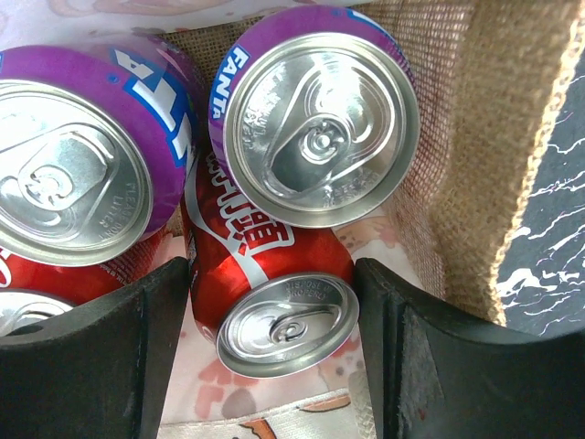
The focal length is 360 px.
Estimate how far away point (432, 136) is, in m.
0.094
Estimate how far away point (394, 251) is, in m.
0.178
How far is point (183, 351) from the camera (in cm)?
17.5
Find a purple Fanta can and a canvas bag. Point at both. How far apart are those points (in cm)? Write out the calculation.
Purple Fanta can: at (315, 119), depth ~ 9.5 cm
Canvas bag: at (494, 63), depth ~ 6.7 cm
Offset in the image plane ~ 3.2 cm
Depth offset = 9.5 - 6.7 = 2.8 cm
Straight-line distance = sqrt(offset in the image plane**2 + depth offset**2) = sqrt(3.2**2 + 2.8**2) = 4.3 cm
